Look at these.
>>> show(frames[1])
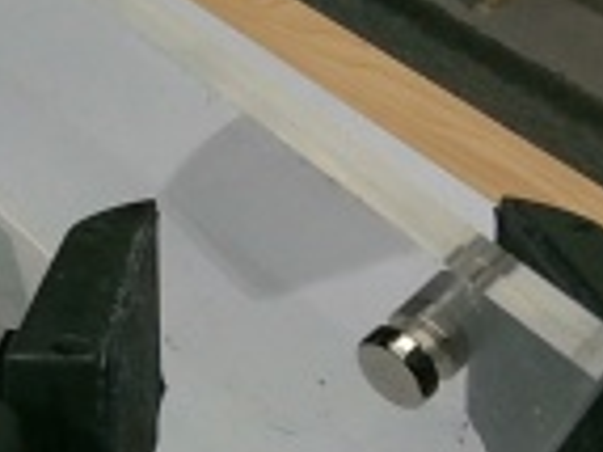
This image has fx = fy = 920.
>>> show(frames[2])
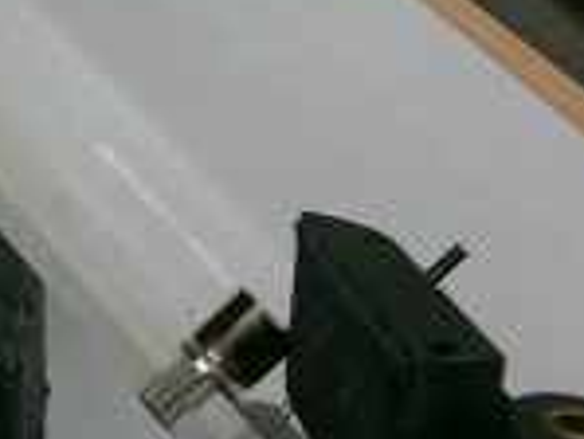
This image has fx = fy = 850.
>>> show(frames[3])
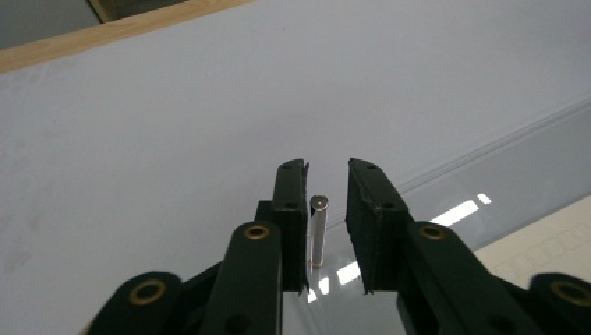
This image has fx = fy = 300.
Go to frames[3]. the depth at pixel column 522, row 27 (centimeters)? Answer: 26.0
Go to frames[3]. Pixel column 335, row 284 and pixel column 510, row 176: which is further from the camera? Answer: pixel column 510, row 176
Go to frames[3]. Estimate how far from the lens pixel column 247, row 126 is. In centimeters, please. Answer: 21.1
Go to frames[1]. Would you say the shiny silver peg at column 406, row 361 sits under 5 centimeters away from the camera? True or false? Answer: false
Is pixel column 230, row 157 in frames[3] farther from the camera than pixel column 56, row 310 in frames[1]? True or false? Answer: true
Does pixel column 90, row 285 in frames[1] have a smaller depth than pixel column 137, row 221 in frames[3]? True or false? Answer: true
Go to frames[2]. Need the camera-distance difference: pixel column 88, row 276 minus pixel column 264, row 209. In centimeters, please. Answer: -25.5
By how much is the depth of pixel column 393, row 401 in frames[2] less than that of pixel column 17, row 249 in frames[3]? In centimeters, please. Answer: 8.8
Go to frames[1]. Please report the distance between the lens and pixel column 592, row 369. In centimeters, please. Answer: 7.4
